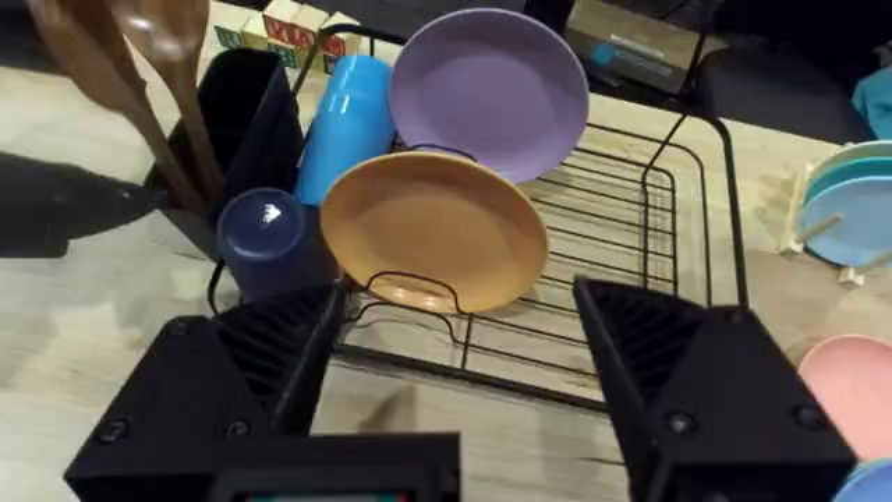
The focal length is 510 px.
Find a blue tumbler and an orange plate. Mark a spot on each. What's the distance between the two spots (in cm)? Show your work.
Blue tumbler: pixel (351, 131), depth ≈ 43.7 cm
Orange plate: pixel (428, 218), depth ≈ 39.7 cm
Difference in the image plane ≈ 10.2 cm
Depth difference = 43.7 − 39.7 = 4.0 cm
Distance = √(difference in the image plane² + depth difference²) = √(10.2² + 4.0²) = 11.0 cm
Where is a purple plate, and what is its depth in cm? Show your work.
Pixel: (488, 82)
Edge pixels: (399, 56), (586, 122)
Span in pixels = √((586 − 399)² + (122 − 56)²) = 198 px
Physical span ≈ 17.1 cm
Depth = focal length × physical span / span in pixels = 510 × 17.1 / 198 = 44.0 cm
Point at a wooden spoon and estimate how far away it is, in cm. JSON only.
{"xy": [162, 25], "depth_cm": 34.2}
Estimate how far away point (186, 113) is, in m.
0.37
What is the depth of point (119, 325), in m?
0.42
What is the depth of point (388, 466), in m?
0.10
